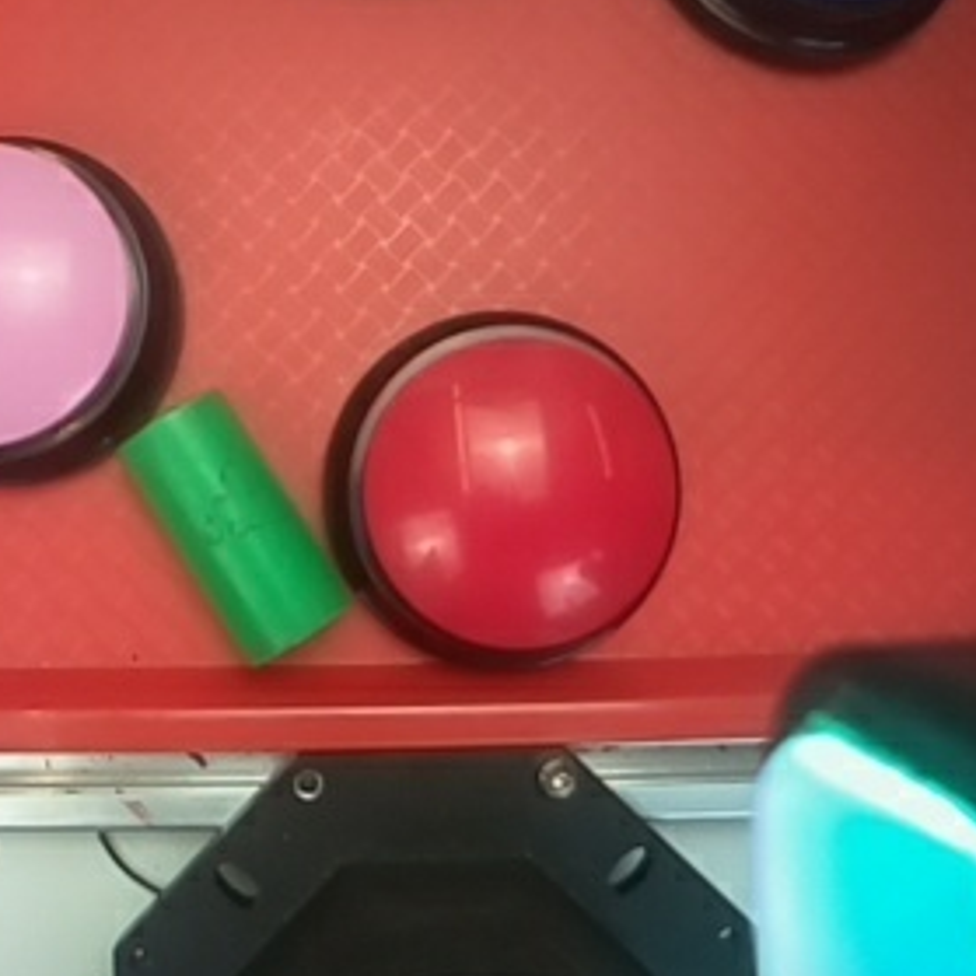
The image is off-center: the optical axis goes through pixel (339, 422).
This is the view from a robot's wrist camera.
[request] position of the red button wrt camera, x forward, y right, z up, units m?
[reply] (0.260, 0.038, -0.013)
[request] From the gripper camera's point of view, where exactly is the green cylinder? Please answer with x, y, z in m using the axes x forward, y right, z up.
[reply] (0.263, -0.024, -0.023)
